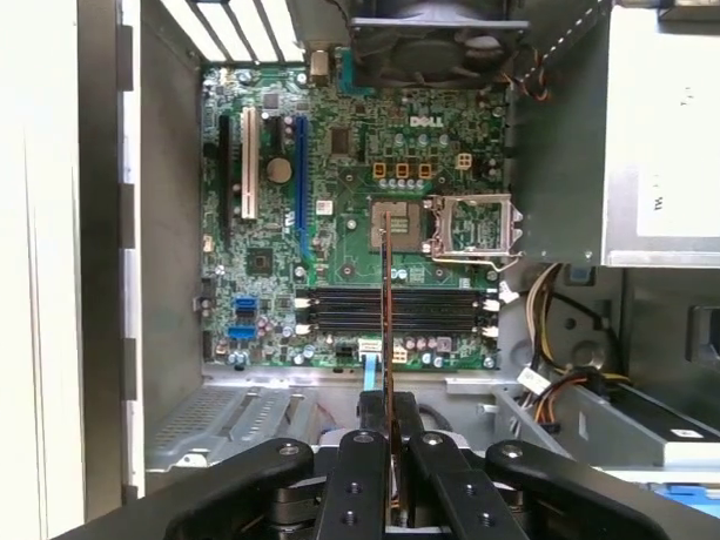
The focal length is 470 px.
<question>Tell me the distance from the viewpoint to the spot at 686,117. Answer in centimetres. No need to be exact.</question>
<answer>24 cm.</answer>
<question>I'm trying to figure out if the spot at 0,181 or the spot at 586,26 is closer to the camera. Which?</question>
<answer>The spot at 586,26.</answer>
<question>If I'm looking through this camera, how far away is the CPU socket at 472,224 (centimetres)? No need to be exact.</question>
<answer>38 cm.</answer>
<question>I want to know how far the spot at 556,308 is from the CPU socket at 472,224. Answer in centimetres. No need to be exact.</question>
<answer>10 cm.</answer>
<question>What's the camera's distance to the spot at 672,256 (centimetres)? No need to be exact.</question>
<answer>24 cm.</answer>
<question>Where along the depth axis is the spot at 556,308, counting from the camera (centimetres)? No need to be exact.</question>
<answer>39 cm.</answer>
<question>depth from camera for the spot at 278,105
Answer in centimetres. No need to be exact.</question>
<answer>38 cm.</answer>
